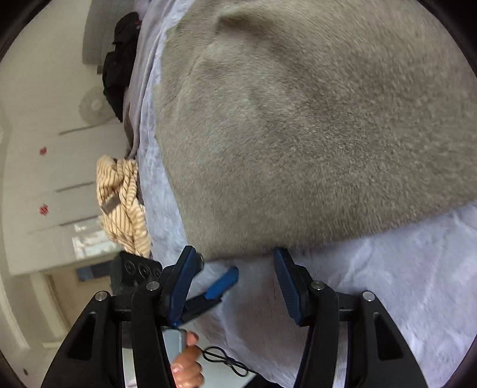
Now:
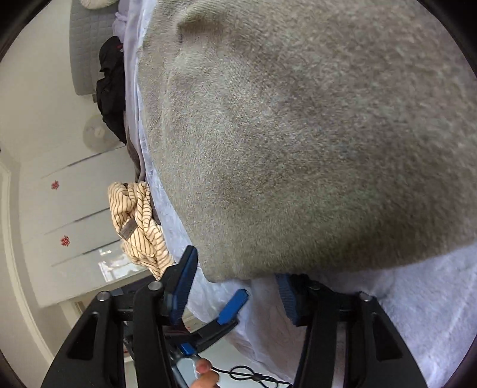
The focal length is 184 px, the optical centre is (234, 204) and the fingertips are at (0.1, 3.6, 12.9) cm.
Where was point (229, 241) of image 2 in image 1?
[226, 217]
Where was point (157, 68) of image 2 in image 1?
[185, 51]
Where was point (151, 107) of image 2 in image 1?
[170, 85]
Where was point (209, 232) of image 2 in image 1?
[204, 209]
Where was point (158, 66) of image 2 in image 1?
[187, 49]
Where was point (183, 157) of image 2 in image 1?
[195, 134]
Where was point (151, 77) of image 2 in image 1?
[176, 58]
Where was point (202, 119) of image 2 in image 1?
[226, 103]
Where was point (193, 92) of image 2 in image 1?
[220, 79]
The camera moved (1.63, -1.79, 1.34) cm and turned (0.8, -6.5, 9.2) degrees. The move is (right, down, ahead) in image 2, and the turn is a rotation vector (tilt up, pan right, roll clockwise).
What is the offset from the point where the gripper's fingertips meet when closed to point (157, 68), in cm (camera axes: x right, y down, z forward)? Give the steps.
Match in image 1: (185, 51)
Lens distortion: large, but it has little effect on this depth
With the camera's turn undone = (185, 51) rotated by (-0.8, 6.5, -9.2) degrees = (185, 67)
Parallax in x = 185 − 157 = 28 px
Pixels from centre = 185 − 234 = -49 px
Depth = (focal length × move right − pixels from centre × move ahead) ÷ parallax = (184 × 1.63 − (-49) × 1.34) ÷ 28 = (299.92 − (-65.66)) ÷ 28 = 365.58 ÷ 28 = 13.1 cm
Right of the camera ≈ -7.5 cm
Down from the camera ≈ -13.2 cm
From the fingertips = (right, down, depth) − fingertips = (-7.5, -13.2, 13.1) − (0.1, 3.6, 12.9) = (-7.6, -16.8, 0.2) cm
Between the fingers? no
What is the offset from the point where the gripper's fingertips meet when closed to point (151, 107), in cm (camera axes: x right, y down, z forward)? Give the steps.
Match in image 1: (170, 85)
Lens distortion: too large to triangulate
Depth by eye ≈ 18.0 cm
Right of the camera ≈ -9.7 cm
Down from the camera ≈ -11.4 cm
From the fingertips = (right, down, depth) − fingertips = (-9.7, -11.4, 18.0) − (0.1, 3.6, 12.9) = (-9.8, -15.0, 5.1) cm
Between the fingers? no
